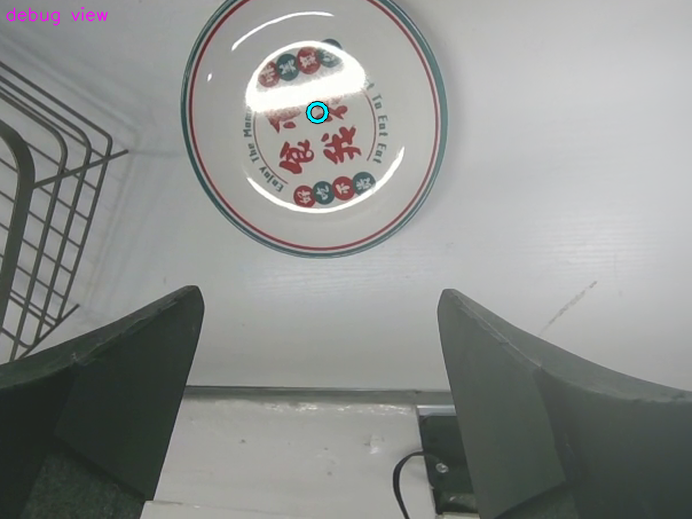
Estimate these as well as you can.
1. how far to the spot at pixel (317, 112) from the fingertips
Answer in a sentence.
Measured at the fingertips, my distance to the spot at pixel (317, 112) is 18.0 cm.
